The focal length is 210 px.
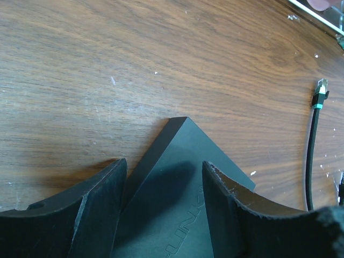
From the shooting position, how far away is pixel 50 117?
0.428ft

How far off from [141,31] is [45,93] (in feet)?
0.271

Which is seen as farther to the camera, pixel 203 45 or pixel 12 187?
pixel 203 45

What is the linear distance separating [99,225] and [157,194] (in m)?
0.056

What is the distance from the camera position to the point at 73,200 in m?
0.078

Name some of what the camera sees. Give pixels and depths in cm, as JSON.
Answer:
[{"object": "loose teal-banded plug", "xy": [321, 91], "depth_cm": 28.1}, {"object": "switch", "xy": [177, 183], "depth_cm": 15.3}]

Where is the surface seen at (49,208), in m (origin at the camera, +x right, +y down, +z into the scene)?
(-0.042, 0.026, 0.068)

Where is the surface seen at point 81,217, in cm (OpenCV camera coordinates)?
(-3.4, 3.1, 7.5)

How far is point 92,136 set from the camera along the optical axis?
143 millimetres

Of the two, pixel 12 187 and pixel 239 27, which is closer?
pixel 12 187

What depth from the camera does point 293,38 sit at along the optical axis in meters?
0.265

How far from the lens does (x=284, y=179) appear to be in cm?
25.9

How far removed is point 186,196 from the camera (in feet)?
0.514

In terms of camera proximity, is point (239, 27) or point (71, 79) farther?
point (239, 27)

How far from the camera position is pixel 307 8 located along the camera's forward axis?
251 millimetres

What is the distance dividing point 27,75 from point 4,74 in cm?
1.1

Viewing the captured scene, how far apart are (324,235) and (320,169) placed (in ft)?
1.080

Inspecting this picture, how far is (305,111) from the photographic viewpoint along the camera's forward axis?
0.923 ft
